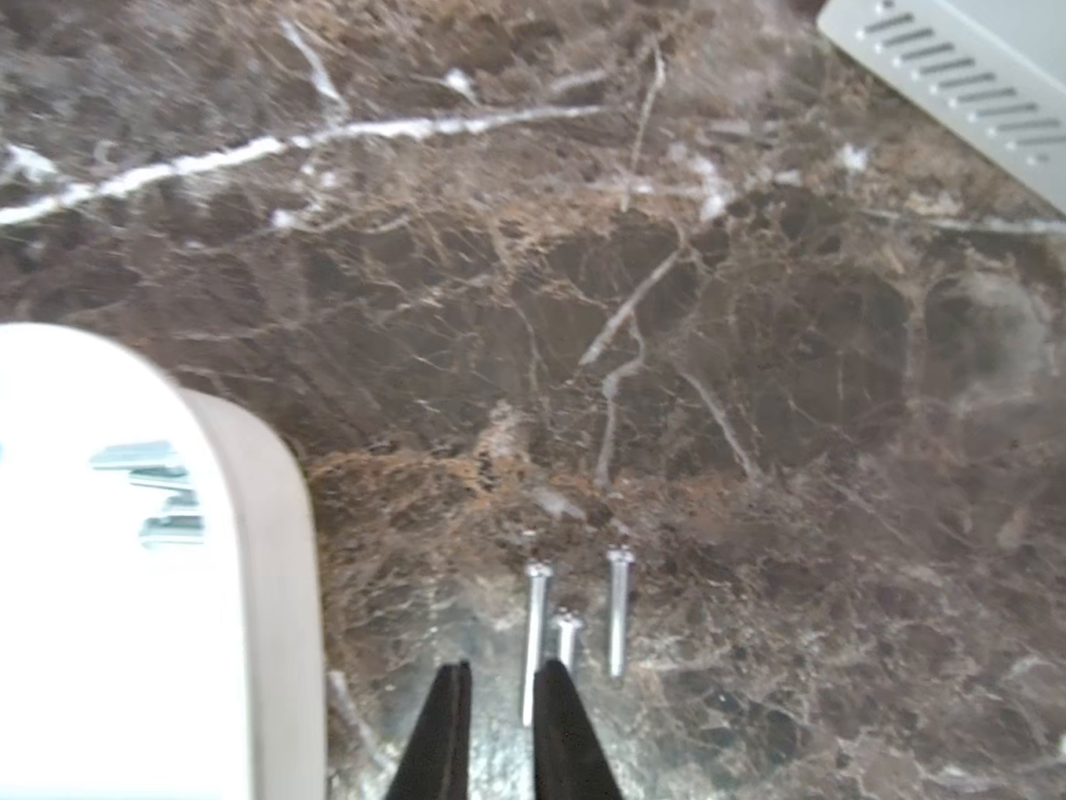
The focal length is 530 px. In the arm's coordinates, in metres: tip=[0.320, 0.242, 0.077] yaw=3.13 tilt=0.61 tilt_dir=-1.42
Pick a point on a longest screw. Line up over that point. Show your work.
Longest screw: at (534, 641)
Going straight down, the gripper lands at: (518, 610)
Offset right in the picture ~ 0.004 m
Offset up in the picture ~ -0.008 m
Picture right, in the arm's axes = (cos(yaw), sin(yaw)) = (cos(3.13), sin(3.13)) = (-1.000, 0.012)
Picture up, in the arm's axes = (-sin(yaw), cos(yaw)) = (-0.012, -1.000)
Move = offset right * picture right + offset up * picture up = 0.004 * (-1.000, 0.012) + (-0.008) * (-0.012, -1.000) = (-0.004, 0.008) m
New position = tip + move = (0.320, 0.242) + (-0.004, 0.008) = (0.316, 0.250) m
Length of the move = sqrt((-0.004)**2 + 0.008**2) = 0.009 m
Lined up to begin with (within 0.02 m)? 0.009 < 0.02, so yes
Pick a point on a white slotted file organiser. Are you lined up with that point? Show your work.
White slotted file organiser: at (1048, 85)
Going straight down, the gripper lands at: (518, 610)
Offset right in the picture ~ 0.135 m
Offset up in the picture ~ 0.129 m
Picture right, in the arm's axes = (cos(yaw), sin(yaw)) = (cos(3.13), sin(3.13)) = (-1.000, 0.012)
Picture up, in the arm's axes = (-sin(yaw), cos(yaw)) = (-0.012, -1.000)
Move = offset right * picture right + offset up * picture up = 0.135 * (-1.000, 0.012) + 0.129 * (-0.012, -1.000) = (-0.137, -0.127) m
New position = tip + move = (0.320, 0.242) + (-0.137, -0.127) = (0.183, 0.115) m
Length of the move = sqrt((-0.137)**2 + (-0.127)**2) = 0.187 m
Lined up (within 0.02 m)? 0.187 >= 0.02, so no
